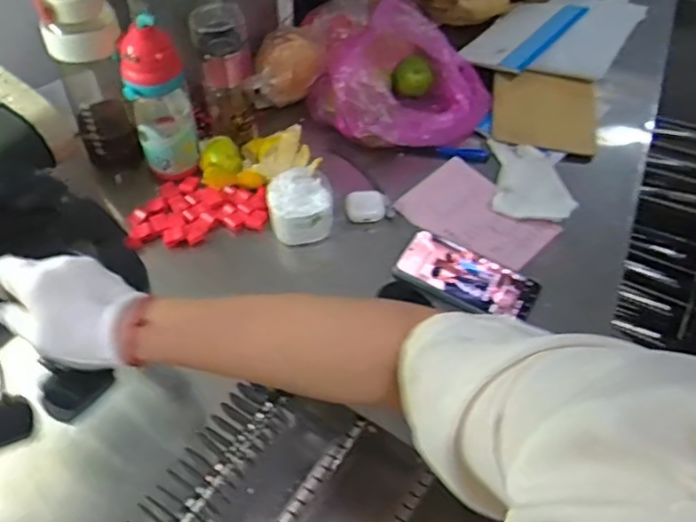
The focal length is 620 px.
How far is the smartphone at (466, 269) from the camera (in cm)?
72.6
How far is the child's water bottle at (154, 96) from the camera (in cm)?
78.2
